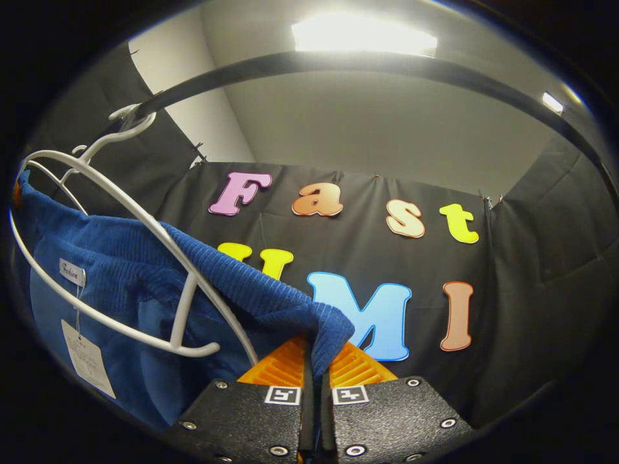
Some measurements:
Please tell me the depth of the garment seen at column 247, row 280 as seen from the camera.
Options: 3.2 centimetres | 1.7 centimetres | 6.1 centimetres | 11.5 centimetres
11.5 centimetres
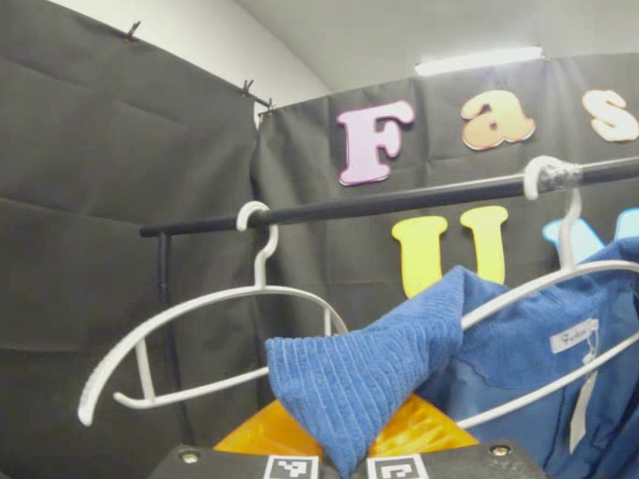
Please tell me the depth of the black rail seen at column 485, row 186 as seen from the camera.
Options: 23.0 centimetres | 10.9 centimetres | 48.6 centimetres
23.0 centimetres
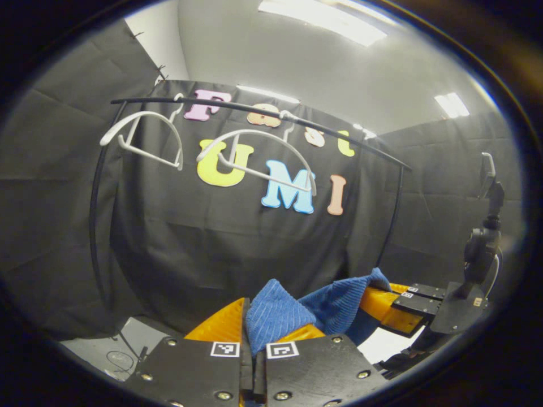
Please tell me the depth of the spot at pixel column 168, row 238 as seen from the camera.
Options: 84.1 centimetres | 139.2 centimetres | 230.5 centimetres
84.1 centimetres
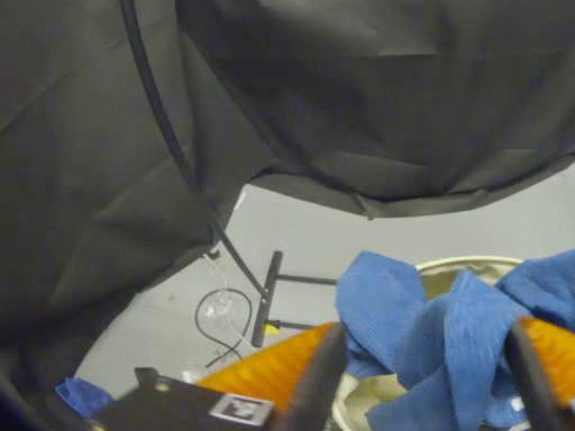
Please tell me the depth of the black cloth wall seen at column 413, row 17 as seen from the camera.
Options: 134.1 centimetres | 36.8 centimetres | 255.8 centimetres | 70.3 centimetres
70.3 centimetres
